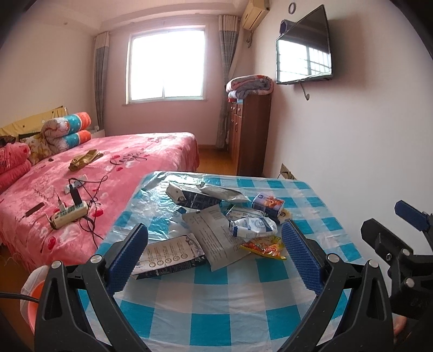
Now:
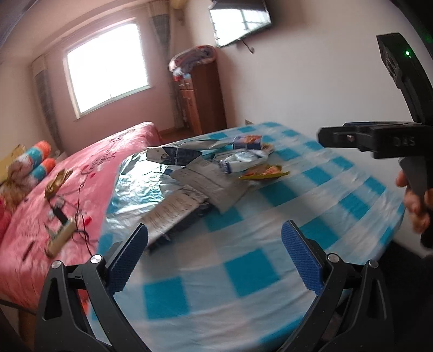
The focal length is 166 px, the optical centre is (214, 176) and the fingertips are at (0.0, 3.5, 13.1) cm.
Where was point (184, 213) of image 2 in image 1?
[179, 260]
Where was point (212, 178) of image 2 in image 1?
[217, 235]
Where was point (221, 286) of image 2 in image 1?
[180, 330]
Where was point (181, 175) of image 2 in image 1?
[191, 220]
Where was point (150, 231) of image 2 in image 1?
[145, 264]
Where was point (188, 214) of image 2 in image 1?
[181, 262]
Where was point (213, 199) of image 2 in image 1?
[209, 256]
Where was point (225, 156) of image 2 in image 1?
[240, 214]
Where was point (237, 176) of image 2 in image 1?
[240, 242]
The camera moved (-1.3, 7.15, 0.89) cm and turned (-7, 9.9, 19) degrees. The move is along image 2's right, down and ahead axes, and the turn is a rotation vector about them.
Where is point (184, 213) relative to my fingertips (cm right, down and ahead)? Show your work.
Match in image 1: (179, 260)
Lens distortion: too large to triangulate
Depth ≈ 24.3 cm
Right of the camera = (x − centre x) × depth / focal length = (184 − 214) × 24.3 / 166 = -4.4 cm
Down from the camera = (y − centre y) × depth / focal length = (213 − 176) × 24.3 / 166 = 5.4 cm
Offset = (right, down, depth) − fingertips = (-4.4, 5.4, 24.3) − (0.0, 3.5, 13.1) = (-4.4, 1.9, 11.2) cm
Between the fingers? no
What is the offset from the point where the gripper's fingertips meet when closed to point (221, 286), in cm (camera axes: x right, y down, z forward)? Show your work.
Match in image 1: (180, 330)
Lens distortion: too large to triangulate
Depth ≈ 16.5 cm
Right of the camera ≈ 0.8 cm
Down from the camera ≈ 12.9 cm
Offset = (right, down, depth) − fingertips = (0.8, 12.9, 16.5) − (0.0, 3.5, 13.1) = (0.8, 9.4, 3.4) cm
Between the fingers? no
